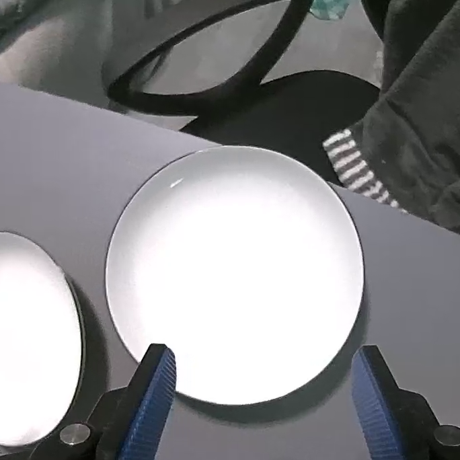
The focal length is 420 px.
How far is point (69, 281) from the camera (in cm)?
26.7
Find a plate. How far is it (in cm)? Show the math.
Position in the image: (234, 261)
Endpoints: (132, 197), (338, 351)
Apparent size = sqrt((338 - 132)^2 + (351 - 197)^2) = 257 px
Physical size: about 16.5 cm
Distance = focal length * physical size / apparent size = 420 * 16.5 / 257 = 27.0 cm
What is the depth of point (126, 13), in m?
0.824
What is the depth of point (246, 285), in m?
0.279
